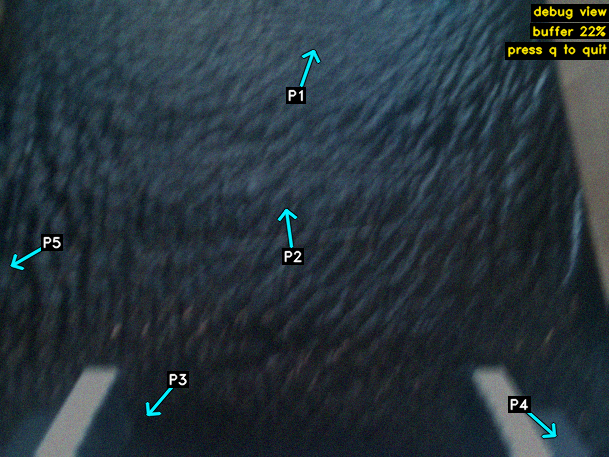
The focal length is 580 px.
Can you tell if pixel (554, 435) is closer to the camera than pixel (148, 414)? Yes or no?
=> yes
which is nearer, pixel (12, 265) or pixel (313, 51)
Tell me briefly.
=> Depth-wise, of pixel (12, 265) and pixel (313, 51), the nearer is pixel (12, 265).
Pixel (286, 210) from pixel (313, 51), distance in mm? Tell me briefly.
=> Going straight from pixel (286, 210) to pixel (313, 51) covers 102 millimetres.
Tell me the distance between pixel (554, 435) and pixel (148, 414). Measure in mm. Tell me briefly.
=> Measured point to point, pixel (554, 435) and pixel (148, 414) are 179 millimetres apart.
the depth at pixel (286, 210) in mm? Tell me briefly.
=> The z-distance from the camera to pixel (286, 210) is 287 millimetres.
